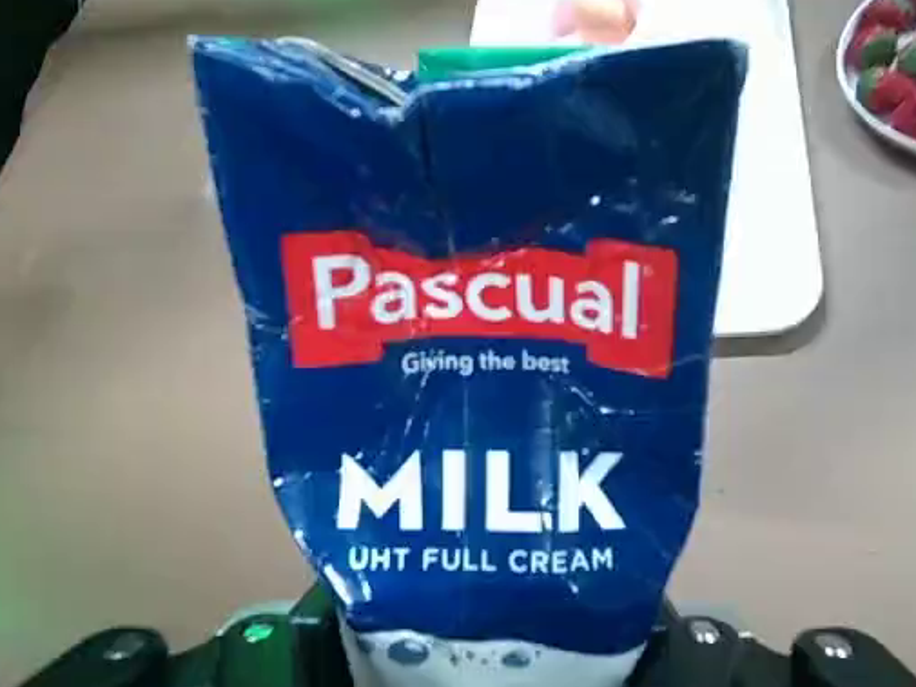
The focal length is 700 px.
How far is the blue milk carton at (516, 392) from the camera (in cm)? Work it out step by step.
Real size ~ 5.4 cm
Edge pixels: (257, 391), (705, 394)
Size in the image = sqrt((705 - 257)**2 + (394 - 391)**2) = 448 px
Depth = focal length * real size / size in the image = 700 * 5.4 / 448 = 8.4 cm
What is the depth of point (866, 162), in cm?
46.9
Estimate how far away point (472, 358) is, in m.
0.082
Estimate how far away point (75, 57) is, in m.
0.827
